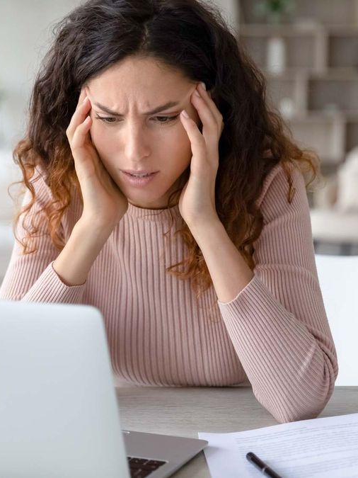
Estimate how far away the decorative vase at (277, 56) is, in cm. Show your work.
Opposite edges: (276, 36), (275, 75)
Actual size: about 34.1 cm
Size in the image = sqrt((276 - 275)^2 + (75 - 36)^2) = 39 px
Focal length: about 870 px
Depth = focal length * actual size / size in the image = 870 * 34.1 / 39 = 760.7 cm
